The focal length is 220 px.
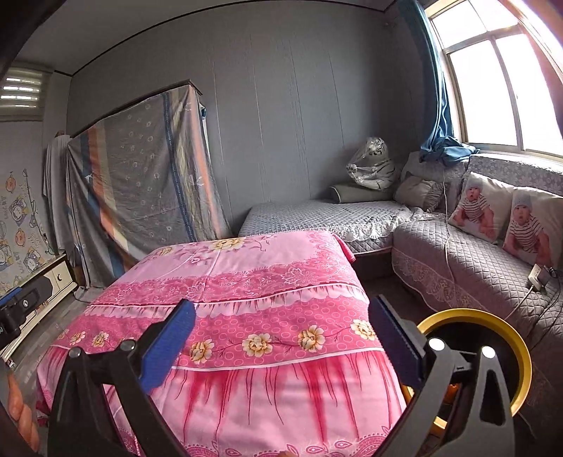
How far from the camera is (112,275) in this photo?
5.253ft

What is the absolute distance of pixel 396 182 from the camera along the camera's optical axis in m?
1.83

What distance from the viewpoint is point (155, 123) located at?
1288 mm

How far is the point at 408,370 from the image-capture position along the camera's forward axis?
60 millimetres

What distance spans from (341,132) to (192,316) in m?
2.22

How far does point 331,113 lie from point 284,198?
39.38 inches

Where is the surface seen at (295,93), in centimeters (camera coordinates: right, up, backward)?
(13.6, 141.8, -176.0)

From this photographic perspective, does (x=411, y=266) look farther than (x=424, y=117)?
No

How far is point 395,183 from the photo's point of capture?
1830 millimetres

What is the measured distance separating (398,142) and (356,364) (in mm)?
2416

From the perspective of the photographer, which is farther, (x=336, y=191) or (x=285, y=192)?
(x=285, y=192)

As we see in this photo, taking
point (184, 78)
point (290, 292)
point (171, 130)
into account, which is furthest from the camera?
point (184, 78)

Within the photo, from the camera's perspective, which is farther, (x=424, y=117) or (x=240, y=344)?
(x=424, y=117)

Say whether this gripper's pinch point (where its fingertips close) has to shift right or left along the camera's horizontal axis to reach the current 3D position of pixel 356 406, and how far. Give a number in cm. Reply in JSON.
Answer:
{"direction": "right", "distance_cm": 8.3}

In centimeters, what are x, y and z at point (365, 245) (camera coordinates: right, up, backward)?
(48.1, -3.9, -118.7)

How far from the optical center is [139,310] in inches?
15.71

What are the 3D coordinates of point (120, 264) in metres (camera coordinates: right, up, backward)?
(-1.498, -0.239, -1.590)

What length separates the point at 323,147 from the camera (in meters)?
1.96

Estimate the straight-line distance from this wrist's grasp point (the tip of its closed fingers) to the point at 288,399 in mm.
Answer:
164

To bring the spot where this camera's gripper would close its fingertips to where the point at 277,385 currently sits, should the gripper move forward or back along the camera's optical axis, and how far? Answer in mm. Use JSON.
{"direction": "forward", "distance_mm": 91}

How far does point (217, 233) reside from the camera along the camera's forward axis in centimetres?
164.5

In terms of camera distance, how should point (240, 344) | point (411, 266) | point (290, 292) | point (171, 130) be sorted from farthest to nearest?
point (171, 130) > point (411, 266) > point (290, 292) > point (240, 344)

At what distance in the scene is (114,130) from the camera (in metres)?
1.25

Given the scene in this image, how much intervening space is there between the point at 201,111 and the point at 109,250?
150.4 cm

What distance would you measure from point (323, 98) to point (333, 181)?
872 mm

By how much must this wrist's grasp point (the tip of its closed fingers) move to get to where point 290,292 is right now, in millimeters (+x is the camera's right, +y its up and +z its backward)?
(17, -70, -292)

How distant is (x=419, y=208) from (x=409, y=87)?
5.567ft
